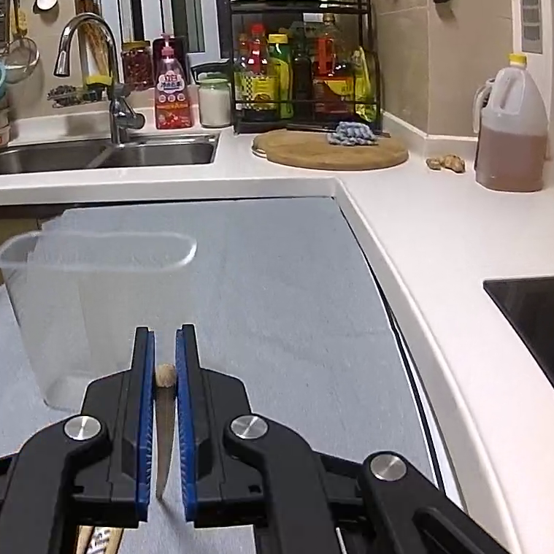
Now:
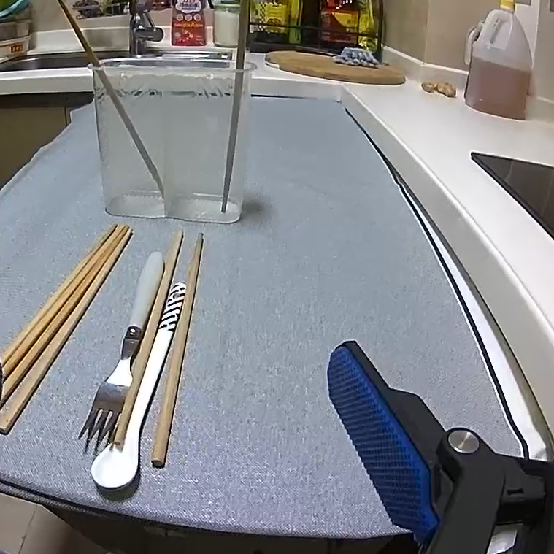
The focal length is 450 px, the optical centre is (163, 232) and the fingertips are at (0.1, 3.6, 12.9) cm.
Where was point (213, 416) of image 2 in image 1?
out of view
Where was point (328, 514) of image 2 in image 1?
out of view
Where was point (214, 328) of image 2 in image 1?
out of view
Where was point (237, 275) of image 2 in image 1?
[174, 508]
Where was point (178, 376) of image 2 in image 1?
out of view
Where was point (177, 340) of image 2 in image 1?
out of view
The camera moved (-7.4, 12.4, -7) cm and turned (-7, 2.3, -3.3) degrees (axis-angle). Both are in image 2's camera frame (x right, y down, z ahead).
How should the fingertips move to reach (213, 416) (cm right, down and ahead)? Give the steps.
Same point in image 1: out of view, so can't triangulate
Estimated depth: about 24.5 cm
Right of the camera: about 2.9 cm
Down from the camera: about 10.7 cm
From the fingertips = (right, down, depth) - fingertips = (2.9, 10.7, 24.5) - (0.1, 3.6, 12.9) = (2.8, 7.1, 11.6) cm
Would closing now pinch that exact spot? no
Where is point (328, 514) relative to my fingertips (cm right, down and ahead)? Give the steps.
Same point in image 1: out of view, so can't triangulate
Estimated depth: about 18.3 cm
Right of the camera: about 8.3 cm
Down from the camera: about 14.2 cm
From the fingertips = (right, down, depth) - fingertips = (8.3, 14.2, 18.3) - (0.1, 3.6, 12.9) = (8.2, 10.6, 5.4) cm
Would closing now pinch that exact spot? no
